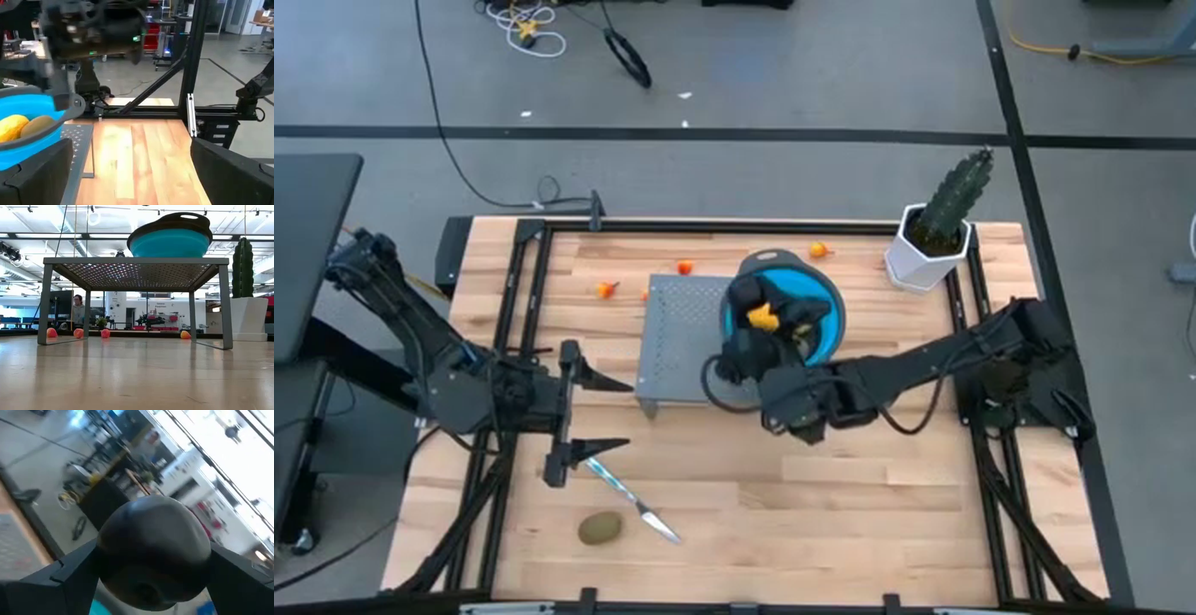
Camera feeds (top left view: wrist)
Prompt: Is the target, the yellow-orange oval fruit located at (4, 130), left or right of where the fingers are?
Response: left

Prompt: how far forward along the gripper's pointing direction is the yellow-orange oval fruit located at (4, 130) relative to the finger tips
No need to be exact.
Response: 8 inches

